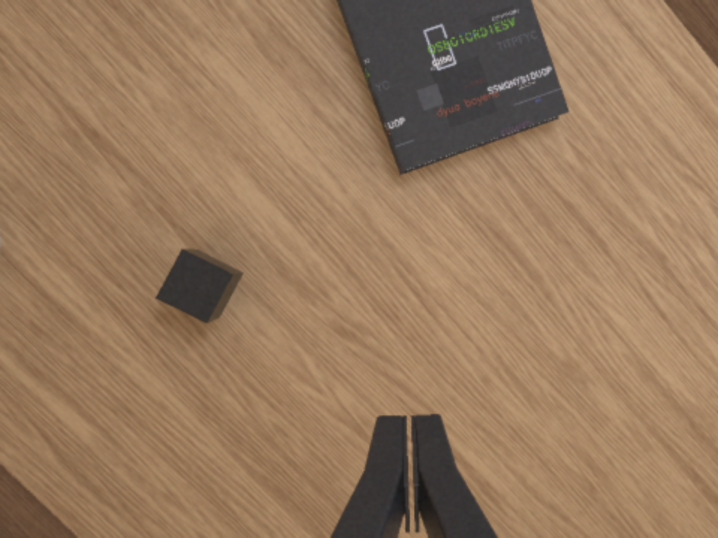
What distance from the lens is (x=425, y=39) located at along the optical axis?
38.1cm

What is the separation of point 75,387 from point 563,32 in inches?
18.84

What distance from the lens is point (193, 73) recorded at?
397 millimetres

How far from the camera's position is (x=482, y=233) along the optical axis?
1.330ft

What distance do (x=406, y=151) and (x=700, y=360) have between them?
1.018 ft

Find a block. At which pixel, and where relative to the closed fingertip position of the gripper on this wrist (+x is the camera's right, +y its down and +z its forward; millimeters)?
[199, 284], offset (-123, -30, 240)

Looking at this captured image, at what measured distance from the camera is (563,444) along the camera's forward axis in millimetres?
411

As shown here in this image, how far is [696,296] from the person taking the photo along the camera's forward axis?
0.41 m

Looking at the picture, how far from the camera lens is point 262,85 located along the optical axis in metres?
0.40

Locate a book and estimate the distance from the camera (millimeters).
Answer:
(452,73), 382 millimeters

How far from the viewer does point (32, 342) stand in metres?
0.40

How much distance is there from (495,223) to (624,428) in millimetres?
207

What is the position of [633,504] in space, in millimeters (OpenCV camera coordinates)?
(236, 202, 414)

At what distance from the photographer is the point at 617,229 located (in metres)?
0.41

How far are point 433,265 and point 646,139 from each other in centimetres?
21.1

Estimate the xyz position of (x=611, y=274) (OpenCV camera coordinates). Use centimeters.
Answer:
(21.3, 0.4, 40.9)
